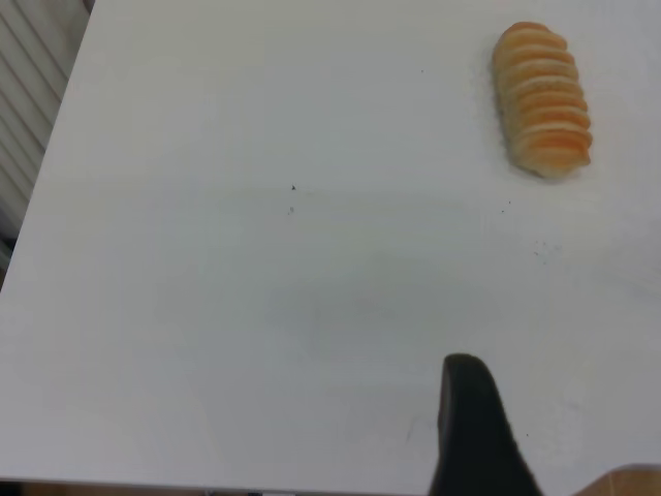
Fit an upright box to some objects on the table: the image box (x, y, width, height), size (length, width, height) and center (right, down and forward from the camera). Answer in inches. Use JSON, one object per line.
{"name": "brown bread roll", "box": [493, 23, 99, 155], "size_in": [5.5, 2.4, 1.6], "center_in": [6.7, -4.7, 20.6]}

